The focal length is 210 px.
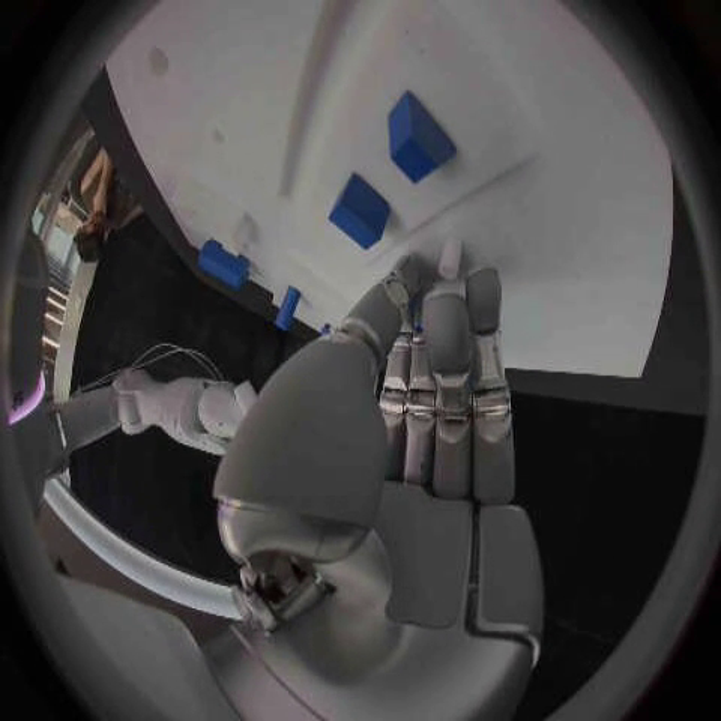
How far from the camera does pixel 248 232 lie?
0.15 metres

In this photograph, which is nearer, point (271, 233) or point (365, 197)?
point (365, 197)

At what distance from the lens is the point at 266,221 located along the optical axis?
0.14 metres

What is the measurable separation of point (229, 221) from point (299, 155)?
3.44 inches

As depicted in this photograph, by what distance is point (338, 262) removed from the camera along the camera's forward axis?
0.495ft

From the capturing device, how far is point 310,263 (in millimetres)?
170

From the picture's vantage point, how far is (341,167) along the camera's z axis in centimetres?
7.3

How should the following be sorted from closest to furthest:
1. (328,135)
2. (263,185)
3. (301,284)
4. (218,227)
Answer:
1. (328,135)
2. (263,185)
3. (218,227)
4. (301,284)

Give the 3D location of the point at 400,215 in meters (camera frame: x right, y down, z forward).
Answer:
(0.017, -0.053, 0.084)

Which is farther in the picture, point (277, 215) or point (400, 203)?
point (277, 215)

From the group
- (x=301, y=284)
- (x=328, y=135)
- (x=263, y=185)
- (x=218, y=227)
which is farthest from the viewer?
(x=301, y=284)

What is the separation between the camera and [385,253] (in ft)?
0.40

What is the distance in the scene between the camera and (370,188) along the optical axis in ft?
0.25

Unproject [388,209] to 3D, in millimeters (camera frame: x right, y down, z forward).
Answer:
(11, -54, 81)

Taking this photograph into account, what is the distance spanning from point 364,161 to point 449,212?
0.138 feet

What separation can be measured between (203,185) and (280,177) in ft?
0.31

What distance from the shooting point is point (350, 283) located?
6.89 inches

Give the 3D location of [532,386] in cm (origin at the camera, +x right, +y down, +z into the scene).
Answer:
(20.9, 2.6, 20.0)

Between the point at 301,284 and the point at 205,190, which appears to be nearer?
the point at 205,190

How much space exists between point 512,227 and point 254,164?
128mm

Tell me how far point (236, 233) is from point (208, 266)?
4.15 inches

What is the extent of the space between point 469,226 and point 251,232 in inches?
6.84

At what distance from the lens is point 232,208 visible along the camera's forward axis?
0.12 m
